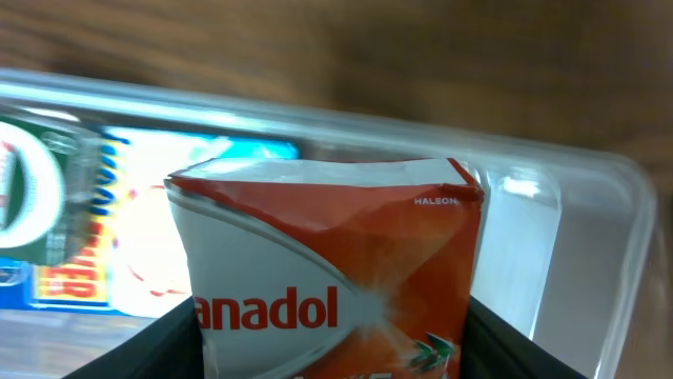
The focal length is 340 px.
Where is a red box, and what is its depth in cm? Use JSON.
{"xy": [327, 242], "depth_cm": 6.9}
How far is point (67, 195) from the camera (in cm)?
16.7
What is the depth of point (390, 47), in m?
0.20
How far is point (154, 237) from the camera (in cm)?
17.8
